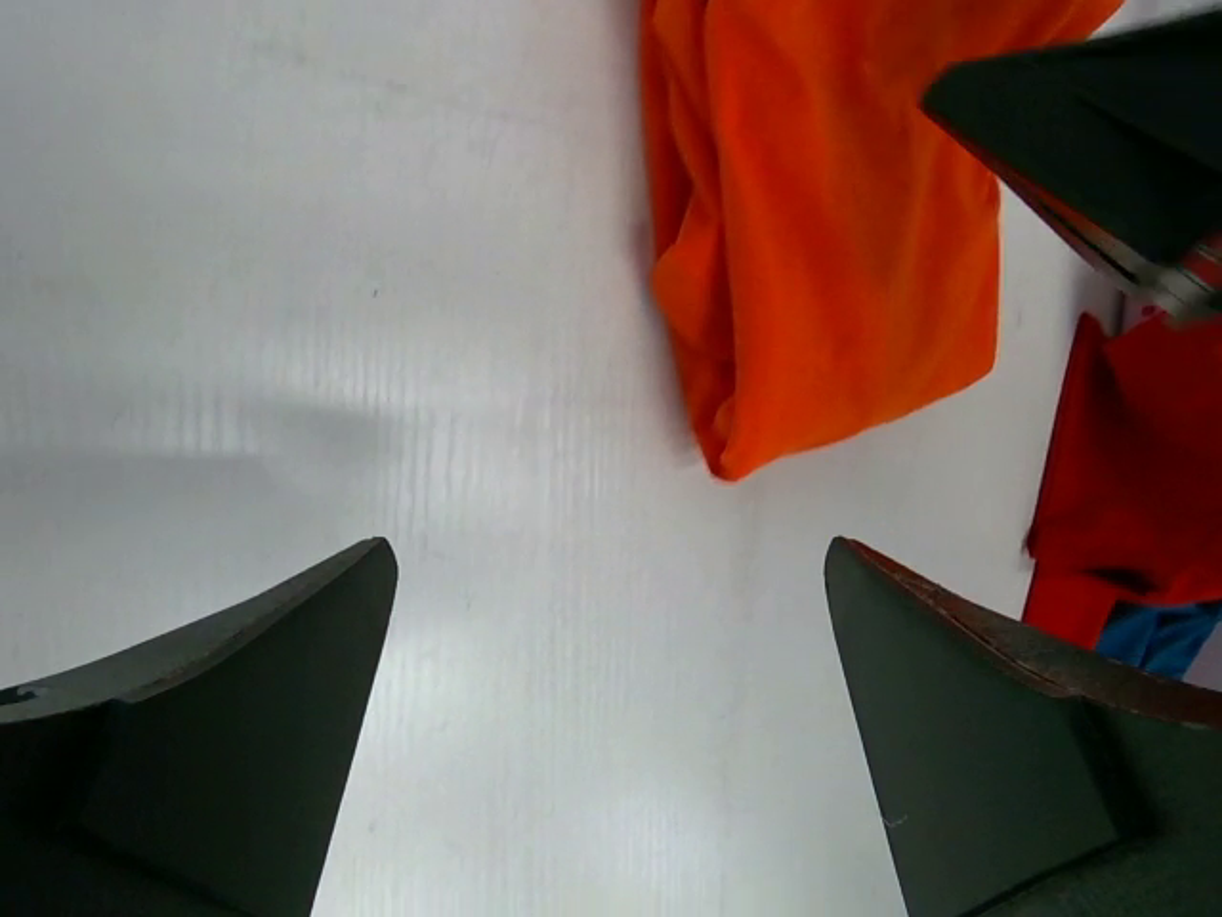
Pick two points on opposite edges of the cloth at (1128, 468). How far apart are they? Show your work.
Actual size ≈ 16.3 cm
Edges: (1122, 600), (1136, 327)
Size in the image = √((1136 − 1122)² + (600 − 327)²) = 273 px
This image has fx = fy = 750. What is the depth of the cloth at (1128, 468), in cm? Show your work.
Distance from the camera = focal length × actual size / size in the image = 750 × 16.3 / 273 = 44.8 cm
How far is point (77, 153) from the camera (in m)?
0.171
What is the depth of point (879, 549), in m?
0.369
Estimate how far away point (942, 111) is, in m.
0.216
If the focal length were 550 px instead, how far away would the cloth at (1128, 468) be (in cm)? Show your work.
Distance from the camera = focal length × actual size / size in the image = 550 × 16.3 / 273 = 32.8 cm
